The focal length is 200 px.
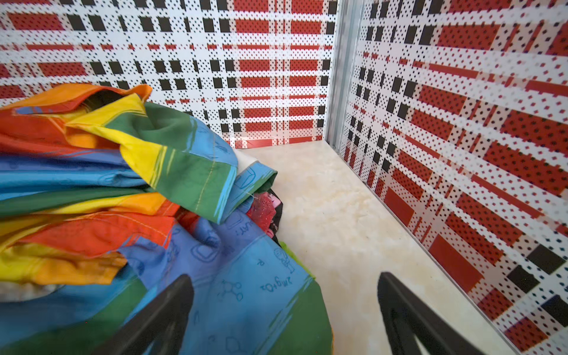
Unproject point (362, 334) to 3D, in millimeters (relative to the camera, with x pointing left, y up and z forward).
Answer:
(-74, -147, 194)

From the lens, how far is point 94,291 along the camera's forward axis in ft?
0.407

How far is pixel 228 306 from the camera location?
0.115 m

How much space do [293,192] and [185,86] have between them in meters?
0.334

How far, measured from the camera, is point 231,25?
40.4cm

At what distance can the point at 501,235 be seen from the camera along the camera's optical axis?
0.228m

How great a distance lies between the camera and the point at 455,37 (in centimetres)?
24.8

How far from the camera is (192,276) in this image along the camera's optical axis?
0.399 ft

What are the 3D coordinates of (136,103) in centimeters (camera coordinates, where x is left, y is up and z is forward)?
(12.8, 5.6, 17.0)

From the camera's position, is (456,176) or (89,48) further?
(89,48)

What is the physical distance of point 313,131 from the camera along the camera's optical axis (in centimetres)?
56.6

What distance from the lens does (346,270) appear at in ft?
0.806

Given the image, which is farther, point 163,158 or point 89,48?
point 89,48

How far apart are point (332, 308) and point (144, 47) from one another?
52.6 cm

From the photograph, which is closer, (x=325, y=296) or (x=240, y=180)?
(x=240, y=180)

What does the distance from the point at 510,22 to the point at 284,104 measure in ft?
1.278

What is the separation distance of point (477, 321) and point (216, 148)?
12.27 inches

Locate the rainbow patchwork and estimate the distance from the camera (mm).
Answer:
(123, 172), 148 mm
